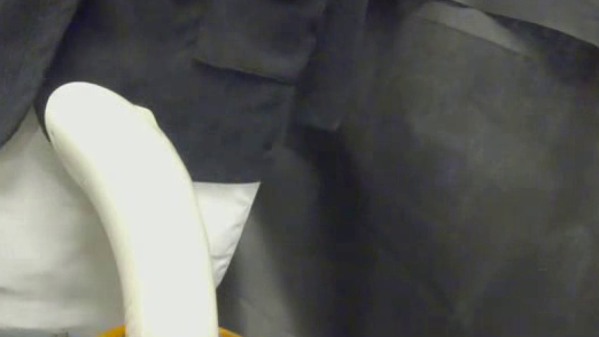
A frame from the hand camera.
[INFO] sensor-to-point at column 277, row 241 distance (meters): 0.678
[INFO] deeper of the point at column 456, row 164 and the point at column 231, row 67: point at column 456, row 164
[INFO] distance between the point at column 45, row 193 and the point at column 456, row 164 (meters): 0.458
[INFO] lens-to-point at column 54, row 218 distance (meters): 0.190
[INFO] the point at column 277, row 241 to the point at column 231, row 67 dist (meters): 0.504
[INFO] range the point at column 185, row 123 to the point at column 54, row 218 (meters): 0.111
[INFO] the point at column 45, row 193 depth value (meters): 0.181
